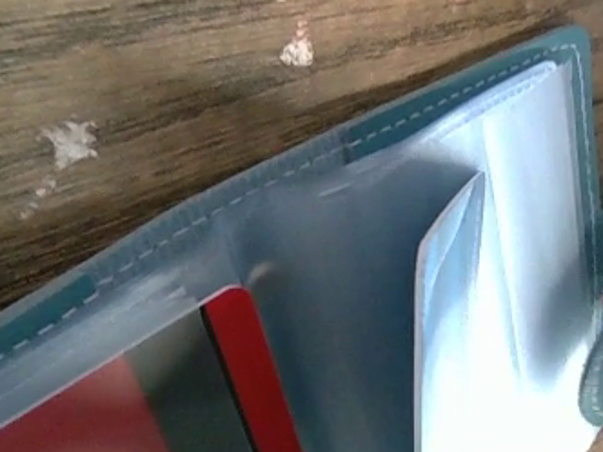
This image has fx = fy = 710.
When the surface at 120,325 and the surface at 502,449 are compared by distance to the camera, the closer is the surface at 120,325.
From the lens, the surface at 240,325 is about 4.0 inches away.
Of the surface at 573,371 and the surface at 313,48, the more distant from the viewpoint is the surface at 573,371.
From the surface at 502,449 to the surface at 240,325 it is 2.7 inches.
